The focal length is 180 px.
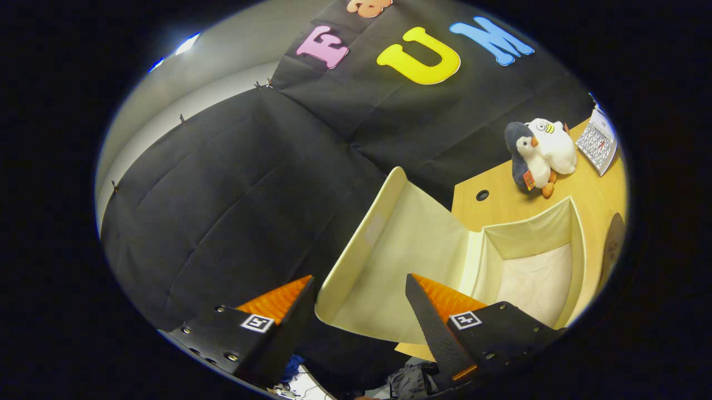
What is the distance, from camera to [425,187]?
91.0 centimetres

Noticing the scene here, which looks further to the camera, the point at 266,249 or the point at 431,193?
the point at 431,193

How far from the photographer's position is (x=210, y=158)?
0.484 metres

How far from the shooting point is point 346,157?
816 mm

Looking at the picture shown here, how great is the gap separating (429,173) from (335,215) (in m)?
0.507

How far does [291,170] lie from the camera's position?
668 millimetres

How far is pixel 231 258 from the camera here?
1.501 ft

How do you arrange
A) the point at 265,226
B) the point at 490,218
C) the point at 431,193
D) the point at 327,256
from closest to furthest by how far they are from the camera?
1. the point at 490,218
2. the point at 265,226
3. the point at 327,256
4. the point at 431,193

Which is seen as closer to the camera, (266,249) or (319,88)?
(266,249)

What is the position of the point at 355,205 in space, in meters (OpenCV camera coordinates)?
(-0.023, -0.006, 0.781)

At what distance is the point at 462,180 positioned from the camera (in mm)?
786

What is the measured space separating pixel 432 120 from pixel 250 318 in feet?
2.722

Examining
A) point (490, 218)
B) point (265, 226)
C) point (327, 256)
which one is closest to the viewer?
point (490, 218)

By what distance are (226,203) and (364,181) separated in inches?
23.20

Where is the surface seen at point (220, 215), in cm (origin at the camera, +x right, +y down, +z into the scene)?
(-46.7, 3.3, 47.4)

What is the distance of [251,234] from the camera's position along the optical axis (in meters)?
0.525

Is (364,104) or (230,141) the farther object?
(364,104)

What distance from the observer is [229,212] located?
0.498 m

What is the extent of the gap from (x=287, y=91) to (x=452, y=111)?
32.48 inches

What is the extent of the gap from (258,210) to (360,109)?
0.649 m

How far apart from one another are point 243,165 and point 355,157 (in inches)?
19.96

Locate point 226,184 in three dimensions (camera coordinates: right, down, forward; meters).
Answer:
(-0.476, -0.093, 0.511)

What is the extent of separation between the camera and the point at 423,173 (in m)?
0.853
